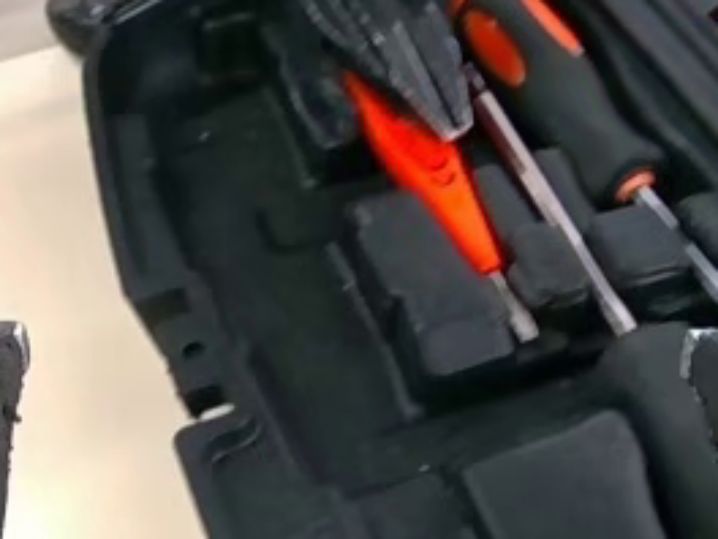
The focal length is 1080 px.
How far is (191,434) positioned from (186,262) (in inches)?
1.74

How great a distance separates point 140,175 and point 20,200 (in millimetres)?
53

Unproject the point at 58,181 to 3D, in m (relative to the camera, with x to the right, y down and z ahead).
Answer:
(-0.081, -0.024, 0.291)

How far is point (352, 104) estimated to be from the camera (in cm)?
27.5

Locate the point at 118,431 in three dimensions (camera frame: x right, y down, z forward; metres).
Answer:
(-0.053, 0.036, 0.237)

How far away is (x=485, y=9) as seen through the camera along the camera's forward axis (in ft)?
0.950

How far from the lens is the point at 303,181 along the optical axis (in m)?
0.277

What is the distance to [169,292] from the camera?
8.91 inches

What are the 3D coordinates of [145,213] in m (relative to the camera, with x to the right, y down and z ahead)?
(-0.047, -0.013, 0.242)

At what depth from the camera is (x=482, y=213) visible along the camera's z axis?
0.817 feet

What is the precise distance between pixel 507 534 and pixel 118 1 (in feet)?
0.642

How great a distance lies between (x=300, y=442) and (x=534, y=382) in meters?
0.051

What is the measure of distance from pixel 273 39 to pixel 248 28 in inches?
0.48

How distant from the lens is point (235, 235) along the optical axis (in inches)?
10.38

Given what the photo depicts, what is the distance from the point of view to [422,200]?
0.823 feet

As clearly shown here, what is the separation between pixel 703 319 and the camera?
236mm

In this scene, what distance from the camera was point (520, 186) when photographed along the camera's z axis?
0.256 meters

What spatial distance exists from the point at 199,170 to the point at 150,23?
44 millimetres
